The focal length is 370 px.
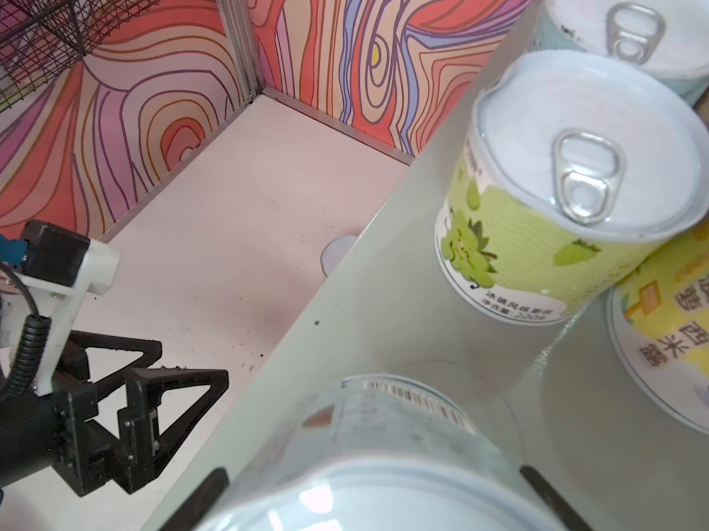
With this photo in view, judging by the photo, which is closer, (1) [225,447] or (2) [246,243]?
(1) [225,447]

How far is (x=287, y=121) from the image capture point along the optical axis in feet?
2.35

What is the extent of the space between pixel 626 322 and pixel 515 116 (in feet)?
0.29

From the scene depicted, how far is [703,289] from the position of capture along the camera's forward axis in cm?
10.8

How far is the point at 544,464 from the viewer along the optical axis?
0.13 metres

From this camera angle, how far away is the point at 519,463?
12.7 centimetres

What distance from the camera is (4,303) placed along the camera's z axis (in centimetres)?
21.6

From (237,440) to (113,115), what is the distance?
619mm

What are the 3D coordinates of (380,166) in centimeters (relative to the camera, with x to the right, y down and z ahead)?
(4.6, -16.3, 66.0)

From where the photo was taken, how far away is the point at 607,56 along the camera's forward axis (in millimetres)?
137

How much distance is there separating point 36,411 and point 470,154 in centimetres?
26.9

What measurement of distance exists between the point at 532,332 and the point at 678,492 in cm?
6.7

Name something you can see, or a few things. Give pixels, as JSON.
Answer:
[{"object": "seventh tin", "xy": [374, 521]}, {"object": "can", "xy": [362, 462]}]

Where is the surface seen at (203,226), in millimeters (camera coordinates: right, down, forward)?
(-241, -58, 604)

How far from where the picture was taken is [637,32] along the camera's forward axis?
142mm

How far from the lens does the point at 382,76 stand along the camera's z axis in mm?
617

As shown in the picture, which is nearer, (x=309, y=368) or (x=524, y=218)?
(x=524, y=218)

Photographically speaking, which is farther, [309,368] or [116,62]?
[116,62]
